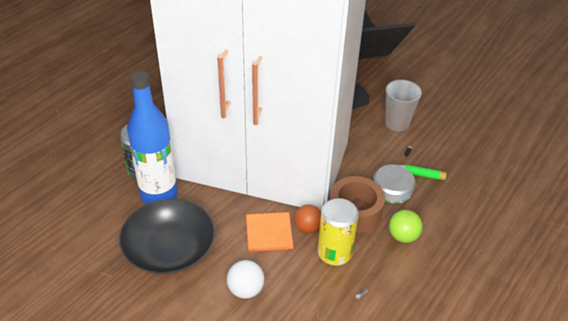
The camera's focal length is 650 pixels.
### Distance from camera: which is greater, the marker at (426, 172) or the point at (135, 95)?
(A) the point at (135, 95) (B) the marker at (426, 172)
(B) the marker at (426, 172)

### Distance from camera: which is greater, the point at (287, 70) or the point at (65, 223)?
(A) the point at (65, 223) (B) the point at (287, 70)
(A) the point at (65, 223)

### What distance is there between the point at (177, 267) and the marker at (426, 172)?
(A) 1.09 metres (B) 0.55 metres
(B) 0.55 metres

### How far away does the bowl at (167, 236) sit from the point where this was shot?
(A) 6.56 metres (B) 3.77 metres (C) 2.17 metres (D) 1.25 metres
(D) 1.25 metres

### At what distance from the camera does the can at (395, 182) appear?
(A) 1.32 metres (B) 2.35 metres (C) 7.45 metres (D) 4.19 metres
(A) 1.32 metres

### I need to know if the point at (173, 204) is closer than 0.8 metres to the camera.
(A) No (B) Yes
(A) No

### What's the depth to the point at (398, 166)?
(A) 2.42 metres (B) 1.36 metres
(B) 1.36 metres

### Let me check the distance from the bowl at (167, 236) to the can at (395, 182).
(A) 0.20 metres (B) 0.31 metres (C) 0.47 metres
(C) 0.47 metres

